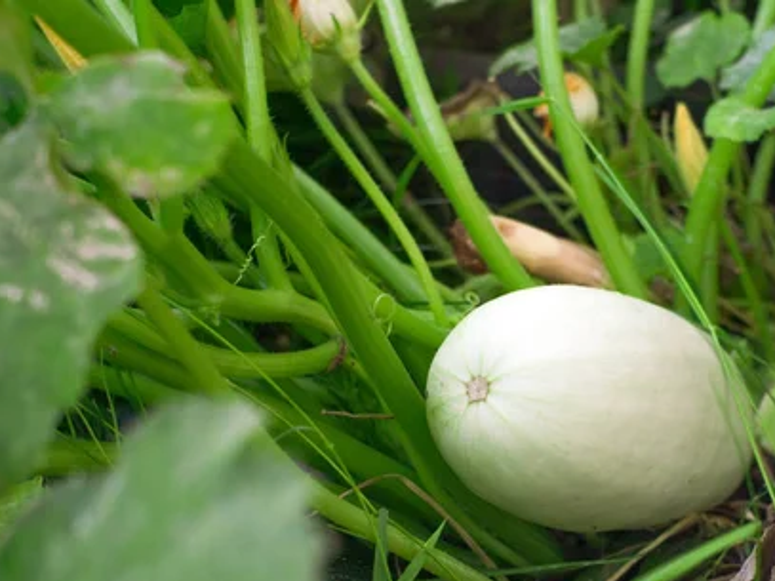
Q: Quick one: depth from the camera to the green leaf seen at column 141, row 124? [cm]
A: The camera is 75.6 cm from the green leaf seen at column 141, row 124.
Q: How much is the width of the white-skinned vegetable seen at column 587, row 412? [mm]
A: Around 153 mm, I'd say.
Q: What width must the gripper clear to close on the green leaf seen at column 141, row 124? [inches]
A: I'd estimate 3.2 in.
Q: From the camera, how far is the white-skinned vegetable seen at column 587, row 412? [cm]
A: I'd estimate 109.0 cm.
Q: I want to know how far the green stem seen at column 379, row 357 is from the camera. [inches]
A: Depth: 42.6 in.
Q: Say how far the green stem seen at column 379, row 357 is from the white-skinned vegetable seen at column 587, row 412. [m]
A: Just about 0.135 m.
